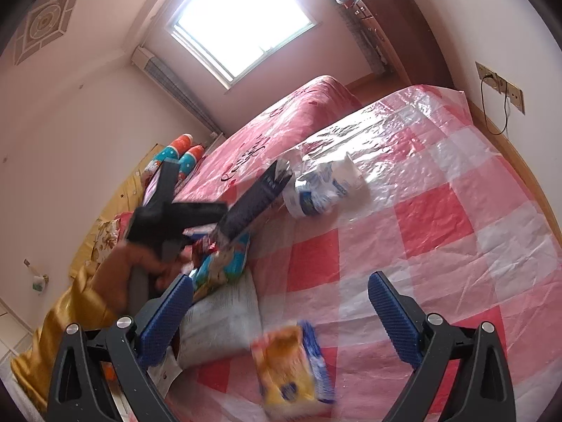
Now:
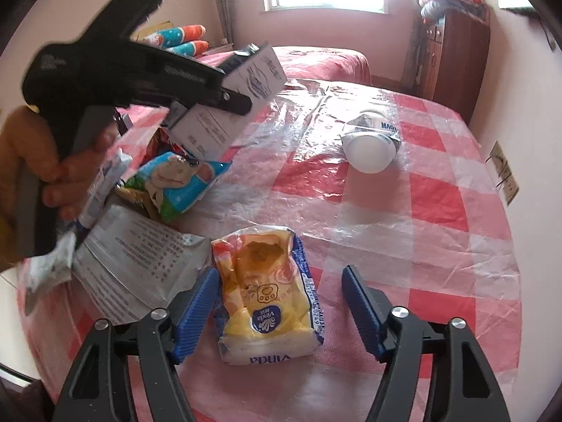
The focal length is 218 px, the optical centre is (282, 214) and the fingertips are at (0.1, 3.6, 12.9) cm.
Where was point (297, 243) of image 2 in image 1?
[306, 333]
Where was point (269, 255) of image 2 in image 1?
[288, 343]
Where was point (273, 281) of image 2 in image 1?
[291, 364]
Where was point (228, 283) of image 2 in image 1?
[263, 372]
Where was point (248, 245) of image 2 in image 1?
[273, 338]
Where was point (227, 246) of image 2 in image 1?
[259, 344]
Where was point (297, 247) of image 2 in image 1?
[307, 336]
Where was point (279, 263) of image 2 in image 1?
[295, 353]
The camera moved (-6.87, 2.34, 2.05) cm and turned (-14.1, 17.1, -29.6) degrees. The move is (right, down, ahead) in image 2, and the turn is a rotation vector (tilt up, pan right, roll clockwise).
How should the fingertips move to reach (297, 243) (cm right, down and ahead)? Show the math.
Same point in image 1: (306, 333)
Lens distortion: noticeable, but triangulation still works here
Without the rotation = (306, 333) rotated by (14.1, -17.1, 29.6) degrees = (197, 257)
Shift in x = 197 - 297 = -100 px
Pixels from centre = 197 - 282 = -85 px
Depth = (focal length * move right - pixels from centre * move ahead) / shift = (218 * (-6.87) - (-85) * 2.05) / (-100) = (-1497.66 - (-174.25)) / (-100) = -1323.41 / (-100) = 13.2 cm
Right of the camera = (x - centre x) * depth / focal length = (297 - 282) * 13.2 / 218 = 0.9 cm
Down from the camera = (y - centre y) * depth / focal length = (243 - 214) * 13.2 / 218 = 1.8 cm
From the fingertips = (right, down, depth) - fingertips = (0.9, 1.8, 13.2) - (0.1, 3.6, 12.9) = (0.8, -1.8, 0.3) cm
Between the fingers? maybe
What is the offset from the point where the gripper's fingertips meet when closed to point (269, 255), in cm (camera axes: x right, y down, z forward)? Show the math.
Same point in image 1: (288, 343)
Lens distortion: too large to triangulate
Depth ≈ 12.4 cm
Right of the camera = (x - centre x) * depth / focal length = (269 - 282) * 12.4 / 218 = -0.7 cm
Down from the camera = (y - centre y) * depth / focal length = (255 - 214) * 12.4 / 218 = 2.3 cm
From the fingertips = (right, down, depth) - fingertips = (-0.7, 2.3, 12.4) - (0.1, 3.6, 12.9) = (-0.8, -1.3, -0.5) cm
Between the fingers? maybe
